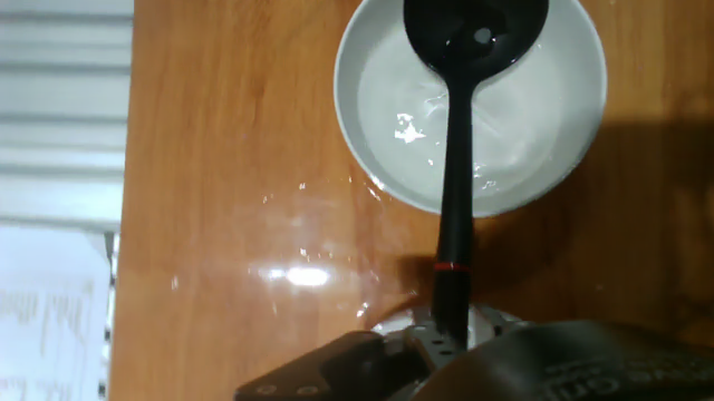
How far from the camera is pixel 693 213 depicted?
16.06 inches

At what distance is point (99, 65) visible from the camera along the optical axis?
0.43 metres

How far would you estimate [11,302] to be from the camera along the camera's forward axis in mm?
416

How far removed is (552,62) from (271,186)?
9.42 inches

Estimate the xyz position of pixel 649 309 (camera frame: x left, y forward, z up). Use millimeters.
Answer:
(-229, 406, -85)

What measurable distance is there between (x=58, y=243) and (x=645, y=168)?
48.4cm

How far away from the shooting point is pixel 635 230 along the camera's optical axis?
0.41 metres

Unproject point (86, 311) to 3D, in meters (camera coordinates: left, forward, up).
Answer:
(0.227, 0.414, -0.089)

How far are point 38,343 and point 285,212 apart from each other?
0.23m

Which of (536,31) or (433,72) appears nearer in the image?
(536,31)

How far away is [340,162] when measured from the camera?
417 millimetres

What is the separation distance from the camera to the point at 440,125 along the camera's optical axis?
399mm

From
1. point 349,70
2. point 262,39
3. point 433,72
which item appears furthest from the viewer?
point 262,39

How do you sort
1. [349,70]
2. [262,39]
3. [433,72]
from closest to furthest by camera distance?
[349,70], [433,72], [262,39]

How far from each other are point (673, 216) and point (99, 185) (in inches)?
18.50

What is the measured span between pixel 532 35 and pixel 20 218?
43.2 centimetres

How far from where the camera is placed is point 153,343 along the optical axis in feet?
1.35

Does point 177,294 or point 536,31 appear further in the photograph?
point 177,294

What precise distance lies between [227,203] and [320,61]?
5.57 inches

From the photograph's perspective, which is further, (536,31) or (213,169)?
(213,169)

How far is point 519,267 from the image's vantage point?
409mm

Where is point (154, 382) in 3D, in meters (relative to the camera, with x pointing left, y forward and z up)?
(0.169, 0.409, -0.145)

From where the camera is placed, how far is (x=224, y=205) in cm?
41.7
